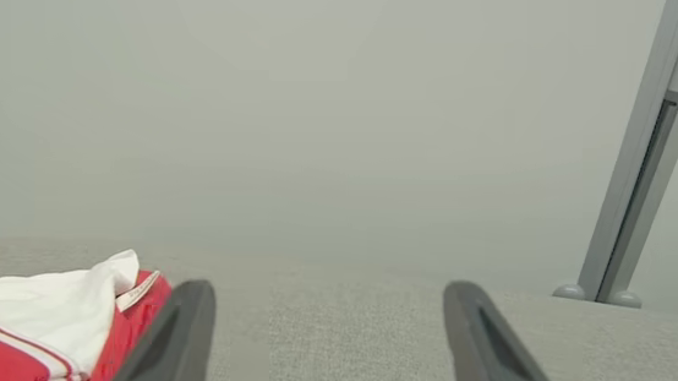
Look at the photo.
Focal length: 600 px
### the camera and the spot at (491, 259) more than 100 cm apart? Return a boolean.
false

